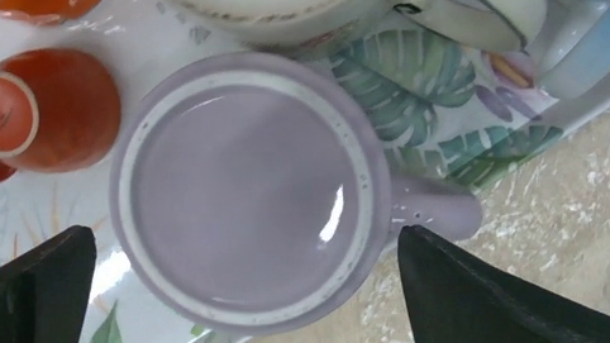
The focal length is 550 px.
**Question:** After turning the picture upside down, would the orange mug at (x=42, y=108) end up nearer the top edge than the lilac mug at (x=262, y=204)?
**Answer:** No.

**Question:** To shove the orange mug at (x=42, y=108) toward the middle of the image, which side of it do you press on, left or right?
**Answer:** Left.

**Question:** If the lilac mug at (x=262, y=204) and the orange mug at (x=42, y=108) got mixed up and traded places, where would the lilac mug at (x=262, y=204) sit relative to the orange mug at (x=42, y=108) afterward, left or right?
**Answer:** Left.

